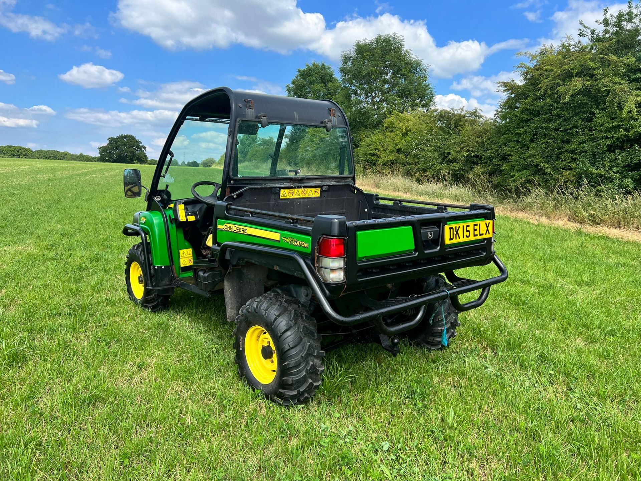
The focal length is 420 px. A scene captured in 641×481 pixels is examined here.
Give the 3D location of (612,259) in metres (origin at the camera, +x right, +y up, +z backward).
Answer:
(4.57, -0.30, -6.57)

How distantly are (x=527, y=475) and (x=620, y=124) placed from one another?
1171 cm

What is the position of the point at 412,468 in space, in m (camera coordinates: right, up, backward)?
(0.48, -1.19, -2.19)

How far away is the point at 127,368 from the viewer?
3143 millimetres

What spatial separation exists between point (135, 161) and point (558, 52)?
7569 cm

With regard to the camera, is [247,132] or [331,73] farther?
[331,73]

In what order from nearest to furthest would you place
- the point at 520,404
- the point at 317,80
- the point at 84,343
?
the point at 520,404
the point at 84,343
the point at 317,80

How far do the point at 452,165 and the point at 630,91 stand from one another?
22.9ft

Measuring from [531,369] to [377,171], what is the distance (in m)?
21.5

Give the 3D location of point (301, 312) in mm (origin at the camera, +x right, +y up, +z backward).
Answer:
(-123, -470, -2742)

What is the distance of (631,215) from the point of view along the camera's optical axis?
9328 millimetres

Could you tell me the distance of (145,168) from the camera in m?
46.4

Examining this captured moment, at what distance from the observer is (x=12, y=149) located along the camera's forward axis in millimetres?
78812

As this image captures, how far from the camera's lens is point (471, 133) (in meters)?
16.6

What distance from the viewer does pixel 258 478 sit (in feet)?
7.06

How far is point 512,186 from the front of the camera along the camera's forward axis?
13805 mm

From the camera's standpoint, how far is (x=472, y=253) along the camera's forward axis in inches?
124

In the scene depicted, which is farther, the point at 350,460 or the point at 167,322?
the point at 167,322

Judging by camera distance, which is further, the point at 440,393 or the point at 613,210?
the point at 613,210

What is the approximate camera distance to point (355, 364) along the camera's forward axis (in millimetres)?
3258

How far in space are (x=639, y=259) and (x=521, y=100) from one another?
28.6 ft

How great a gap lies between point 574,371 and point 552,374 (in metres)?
0.18

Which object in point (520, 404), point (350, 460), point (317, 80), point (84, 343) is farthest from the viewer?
point (317, 80)
